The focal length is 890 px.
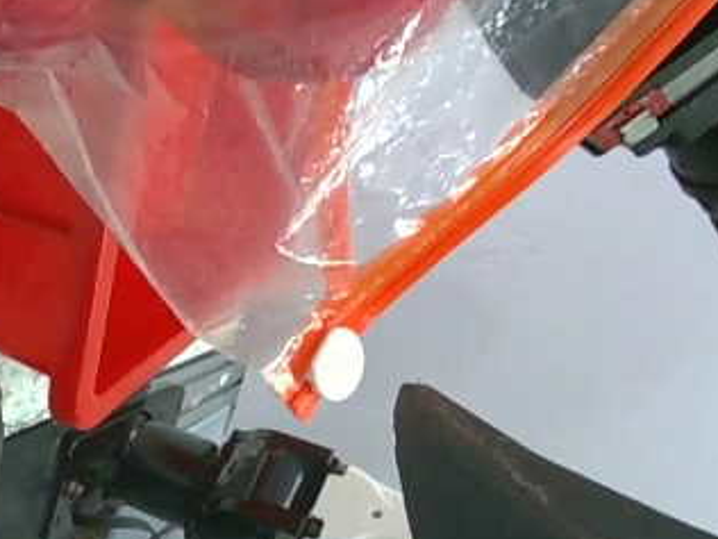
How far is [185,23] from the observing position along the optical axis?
16.0 centimetres

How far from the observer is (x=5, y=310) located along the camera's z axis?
0.309 metres

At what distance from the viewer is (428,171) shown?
19.2 centimetres

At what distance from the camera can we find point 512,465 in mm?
106

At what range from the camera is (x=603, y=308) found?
824mm

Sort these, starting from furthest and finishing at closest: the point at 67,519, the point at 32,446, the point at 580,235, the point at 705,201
the point at 580,235, the point at 67,519, the point at 32,446, the point at 705,201

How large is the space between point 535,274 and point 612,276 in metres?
0.064

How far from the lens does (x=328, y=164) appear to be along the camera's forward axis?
0.576ft

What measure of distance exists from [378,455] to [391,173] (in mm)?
711

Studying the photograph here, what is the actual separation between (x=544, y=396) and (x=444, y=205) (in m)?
0.665

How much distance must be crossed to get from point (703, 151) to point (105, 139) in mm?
183

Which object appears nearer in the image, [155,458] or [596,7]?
[596,7]

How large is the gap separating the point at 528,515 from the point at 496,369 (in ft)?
2.502

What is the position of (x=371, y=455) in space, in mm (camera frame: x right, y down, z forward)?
(10, 180, 871)

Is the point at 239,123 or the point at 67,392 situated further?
the point at 67,392

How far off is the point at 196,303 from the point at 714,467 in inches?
28.75

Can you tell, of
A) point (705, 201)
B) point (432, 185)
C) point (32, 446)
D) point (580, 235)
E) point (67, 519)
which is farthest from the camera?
point (580, 235)

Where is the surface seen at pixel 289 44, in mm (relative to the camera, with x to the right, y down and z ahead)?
(-13, -41, 163)

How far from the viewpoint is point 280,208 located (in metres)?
0.174

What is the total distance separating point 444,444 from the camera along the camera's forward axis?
11.9 cm

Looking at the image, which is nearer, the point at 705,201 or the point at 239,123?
the point at 239,123

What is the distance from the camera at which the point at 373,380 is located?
0.866m

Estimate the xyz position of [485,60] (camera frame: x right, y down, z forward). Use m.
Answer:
(0.025, -0.043, 0.191)
